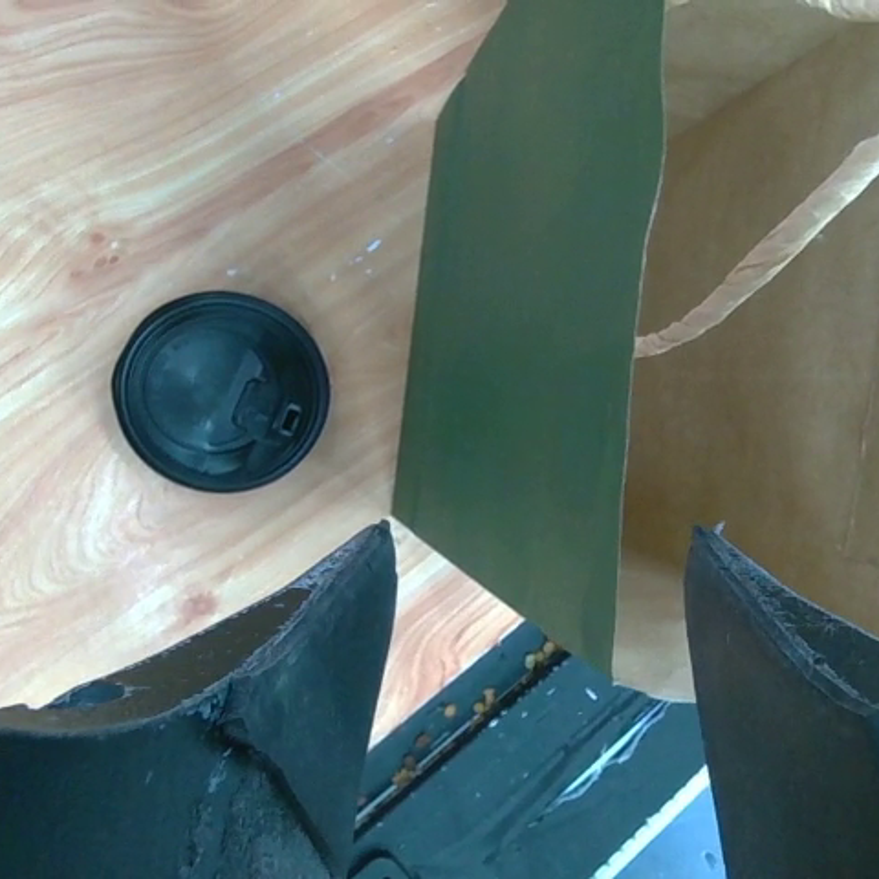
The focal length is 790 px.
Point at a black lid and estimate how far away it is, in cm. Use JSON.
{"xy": [220, 390], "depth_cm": 36.8}
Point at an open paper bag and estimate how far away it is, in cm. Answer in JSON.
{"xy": [526, 275], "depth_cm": 23.7}
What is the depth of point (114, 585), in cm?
36.7
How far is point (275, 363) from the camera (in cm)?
37.6
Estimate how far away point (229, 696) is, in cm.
7.2
